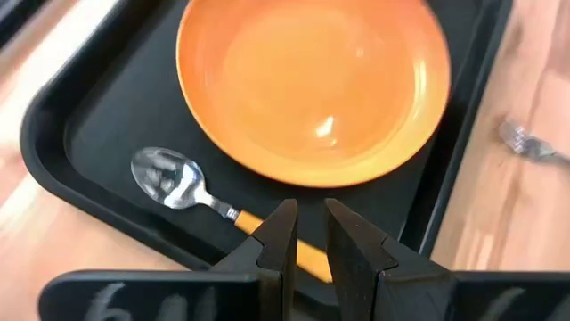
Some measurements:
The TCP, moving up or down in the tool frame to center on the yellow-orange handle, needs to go 10.3cm down.
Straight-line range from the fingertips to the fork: 31.0cm.
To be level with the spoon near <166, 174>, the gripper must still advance 12.4cm.
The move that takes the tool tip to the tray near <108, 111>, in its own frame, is 17.6cm left, 1.0cm up and 16.7cm forward.
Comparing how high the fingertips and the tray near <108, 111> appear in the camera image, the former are lower.
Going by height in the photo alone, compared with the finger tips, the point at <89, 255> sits lower.
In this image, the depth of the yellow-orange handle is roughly 24.1cm.
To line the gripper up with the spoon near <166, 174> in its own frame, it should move 11.0cm left and 3.5cm down.
